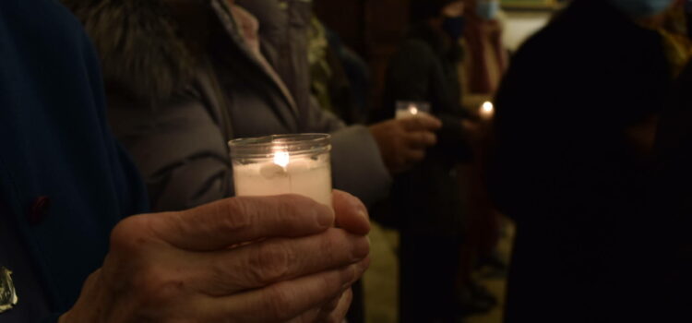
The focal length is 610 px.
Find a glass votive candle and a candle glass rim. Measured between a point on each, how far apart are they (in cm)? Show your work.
Glass votive candle: pixel (283, 166), depth ≈ 33.0 cm
Candle glass rim: pixel (280, 145), depth ≈ 33.9 cm
Offset in the image plane ≈ 1.2 cm
Depth offset = 33.9 − 33.0 = 0.9 cm
Straight-line distance = √(offset in the image plane² + depth offset²) = √(1.2² + 0.9²) = 1.5 cm
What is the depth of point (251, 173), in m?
0.34
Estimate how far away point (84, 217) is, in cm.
40.8
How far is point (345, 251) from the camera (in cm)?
32.4
